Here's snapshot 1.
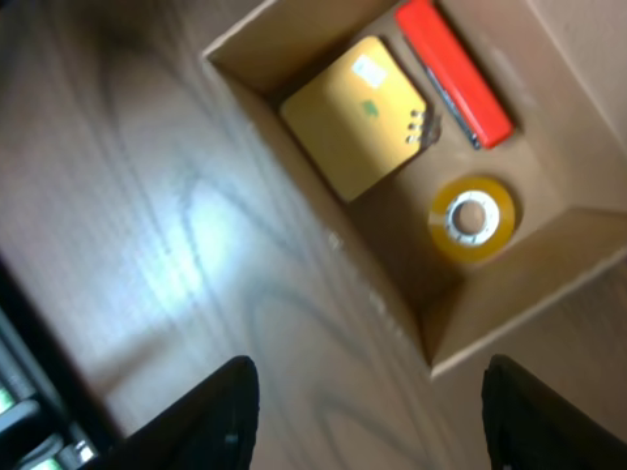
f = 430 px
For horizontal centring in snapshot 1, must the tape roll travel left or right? left
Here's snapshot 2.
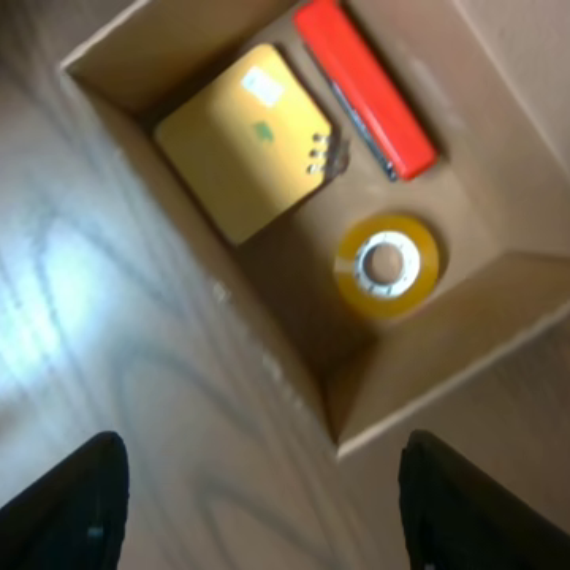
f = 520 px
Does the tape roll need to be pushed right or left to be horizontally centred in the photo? left
